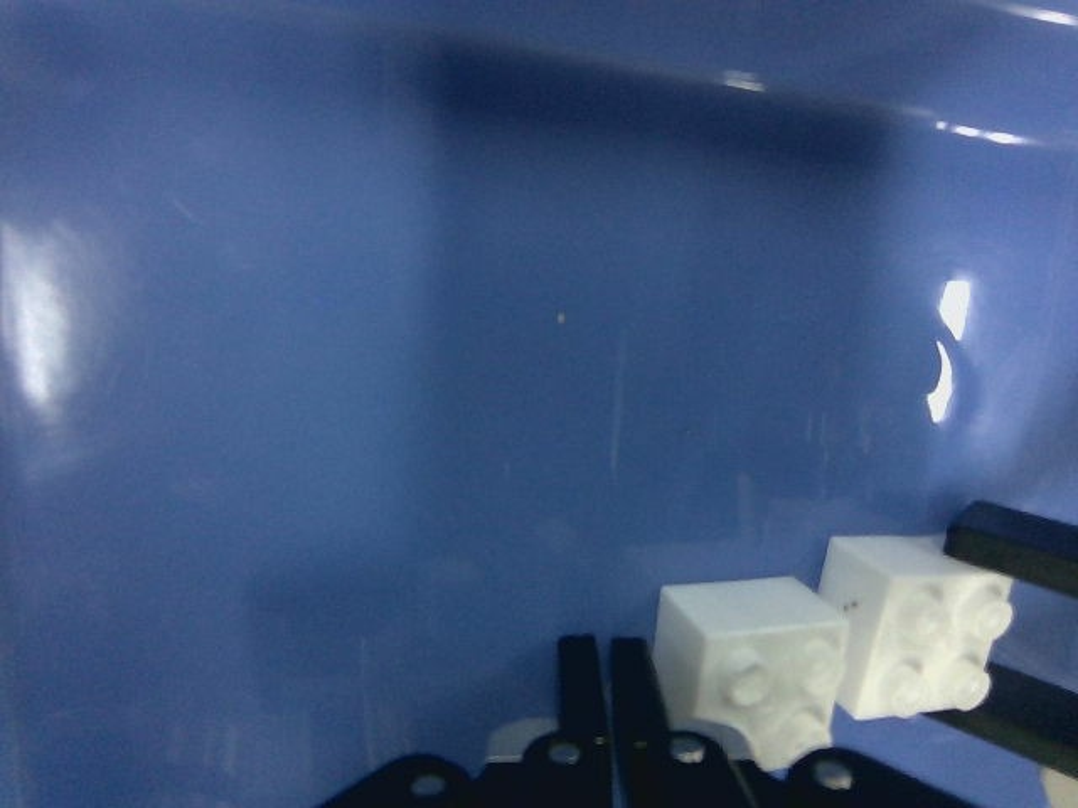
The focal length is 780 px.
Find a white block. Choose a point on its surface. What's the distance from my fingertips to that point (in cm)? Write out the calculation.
Where the fingertips would meet: pixel (603, 686), depth ≈ 16.0 cm
White block: pixel (927, 613), depth ≈ 15.4 cm
Ahead = object depth − fingertip depth = 15.4 − 16.0 = -0.6 cm
Right of the fingertips ≈ 6.4 cm
Down from the fingertips ≈ -1.7 cm
Straight-line distance = √(ahead² + right² + down²) = √((-0.6)² + 6.4² + (-1.7)²) = 6.6 cm
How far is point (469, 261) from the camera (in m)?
0.129
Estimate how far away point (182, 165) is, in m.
0.113
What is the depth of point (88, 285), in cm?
11.3
